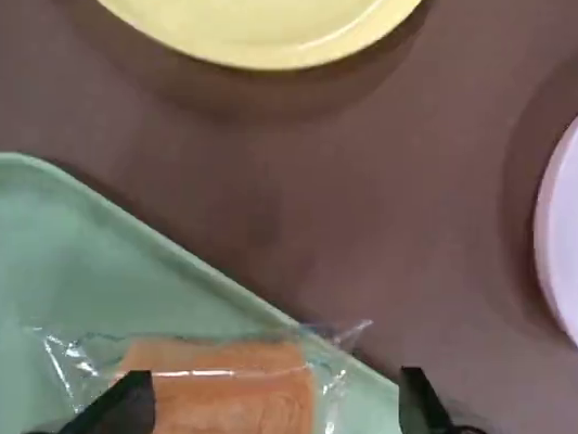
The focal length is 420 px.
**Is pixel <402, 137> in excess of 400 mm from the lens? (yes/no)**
No.

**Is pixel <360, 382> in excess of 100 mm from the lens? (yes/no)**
Yes.

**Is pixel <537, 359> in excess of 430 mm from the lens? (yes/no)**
No.

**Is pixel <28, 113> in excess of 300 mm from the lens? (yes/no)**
No.

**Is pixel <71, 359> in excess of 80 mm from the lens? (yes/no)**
Yes.

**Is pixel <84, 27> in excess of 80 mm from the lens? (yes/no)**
Yes.

